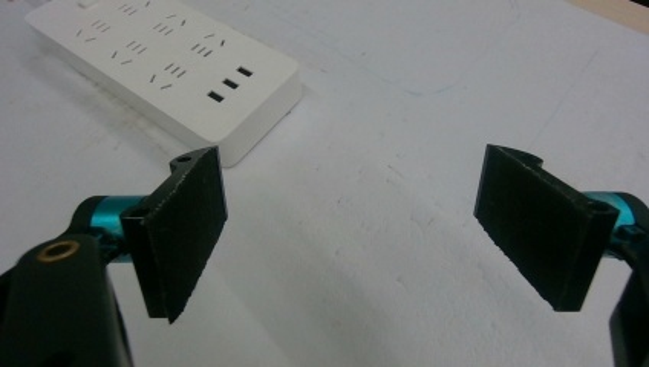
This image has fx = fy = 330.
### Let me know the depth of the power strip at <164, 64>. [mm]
231 millimeters

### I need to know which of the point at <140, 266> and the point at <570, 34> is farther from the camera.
the point at <570, 34>

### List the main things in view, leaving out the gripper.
White power strip, white tabletop

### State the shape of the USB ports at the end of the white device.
The USB ports are small rectangles.

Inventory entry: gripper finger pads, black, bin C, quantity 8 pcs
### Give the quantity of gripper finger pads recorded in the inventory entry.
The entry records 8 pcs of gripper finger pads.

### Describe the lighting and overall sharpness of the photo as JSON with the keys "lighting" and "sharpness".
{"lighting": "dim and even", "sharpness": "slightly soft"}

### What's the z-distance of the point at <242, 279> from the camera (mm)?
187 millimeters

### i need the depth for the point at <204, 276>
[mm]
187 millimeters

